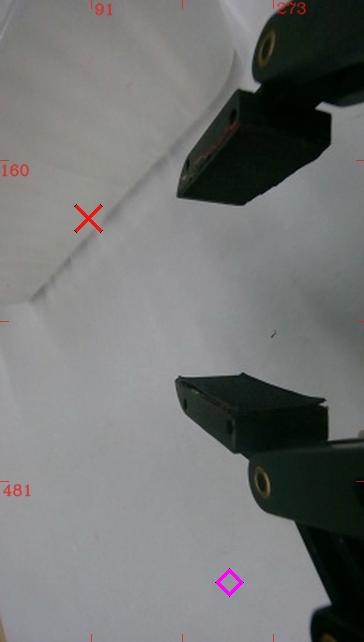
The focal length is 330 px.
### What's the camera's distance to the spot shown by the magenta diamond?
approx. 16.7 cm

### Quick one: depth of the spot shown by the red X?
approx. 19.2 cm

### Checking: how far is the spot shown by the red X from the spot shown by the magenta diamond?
approx. 21.1 cm

